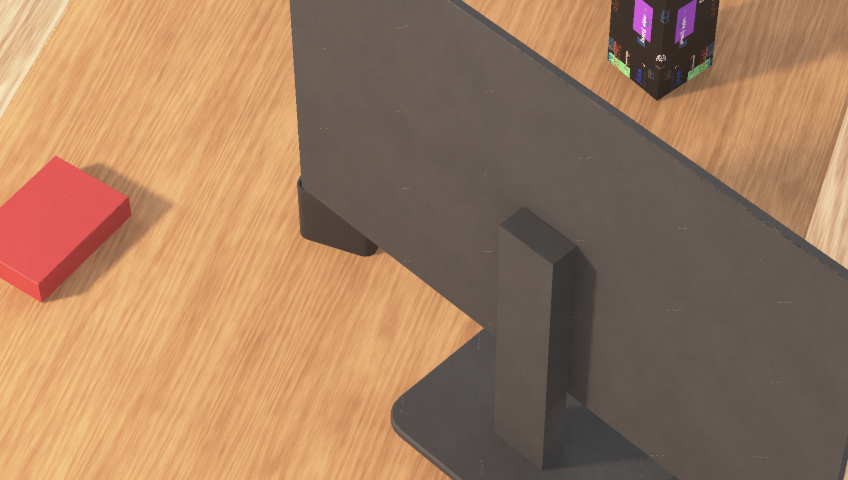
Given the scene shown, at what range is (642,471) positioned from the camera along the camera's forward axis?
209.6 cm

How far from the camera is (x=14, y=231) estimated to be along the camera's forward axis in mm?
2241

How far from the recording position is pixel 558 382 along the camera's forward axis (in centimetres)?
202.0

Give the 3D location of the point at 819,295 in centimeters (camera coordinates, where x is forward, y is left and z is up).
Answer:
(170.5, -26.5, -3.7)

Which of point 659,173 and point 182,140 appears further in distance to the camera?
point 182,140

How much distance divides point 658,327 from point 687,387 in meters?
0.06

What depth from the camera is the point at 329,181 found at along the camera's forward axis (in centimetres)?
214.0

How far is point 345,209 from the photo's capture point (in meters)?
2.15

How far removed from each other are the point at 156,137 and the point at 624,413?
0.58 metres

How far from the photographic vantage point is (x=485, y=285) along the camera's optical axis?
204.3 cm

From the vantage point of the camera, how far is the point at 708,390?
1.88 m

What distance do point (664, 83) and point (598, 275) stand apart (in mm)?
496

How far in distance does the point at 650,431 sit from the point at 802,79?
1.755ft

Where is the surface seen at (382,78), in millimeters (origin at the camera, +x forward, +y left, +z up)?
(1973, 32, 125)

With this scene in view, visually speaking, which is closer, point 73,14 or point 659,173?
point 659,173

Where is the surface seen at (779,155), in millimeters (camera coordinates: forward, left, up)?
(2328, -325, 77)

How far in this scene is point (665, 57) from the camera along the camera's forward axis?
91.76 inches

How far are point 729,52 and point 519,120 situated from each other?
600mm

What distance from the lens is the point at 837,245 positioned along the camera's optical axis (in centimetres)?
323.3

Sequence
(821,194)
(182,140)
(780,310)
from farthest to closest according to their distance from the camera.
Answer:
(821,194), (182,140), (780,310)

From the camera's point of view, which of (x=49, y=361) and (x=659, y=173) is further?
(x=49, y=361)

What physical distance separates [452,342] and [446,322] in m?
0.02

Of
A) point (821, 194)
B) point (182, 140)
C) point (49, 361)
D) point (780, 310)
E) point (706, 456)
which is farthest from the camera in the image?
point (821, 194)
